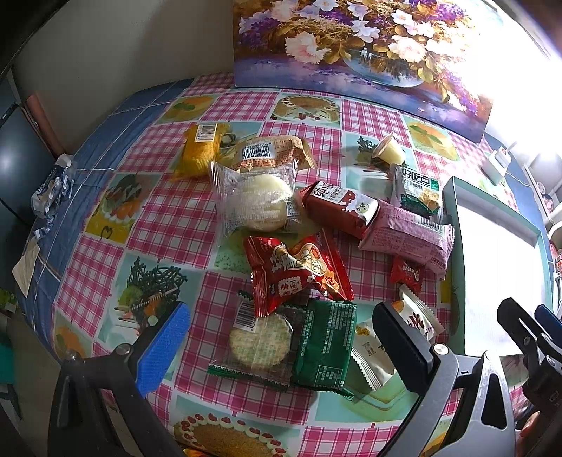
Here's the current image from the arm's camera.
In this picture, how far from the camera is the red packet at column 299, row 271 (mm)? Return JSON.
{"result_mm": 154}
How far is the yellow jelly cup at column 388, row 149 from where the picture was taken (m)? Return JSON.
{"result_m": 0.232}
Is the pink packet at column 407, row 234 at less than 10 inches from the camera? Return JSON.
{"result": true}
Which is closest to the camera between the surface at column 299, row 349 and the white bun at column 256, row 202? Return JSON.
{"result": "surface at column 299, row 349"}
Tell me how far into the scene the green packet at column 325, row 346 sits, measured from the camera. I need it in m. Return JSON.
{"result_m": 0.143}
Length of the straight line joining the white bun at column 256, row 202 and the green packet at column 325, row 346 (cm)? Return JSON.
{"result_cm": 13.3}
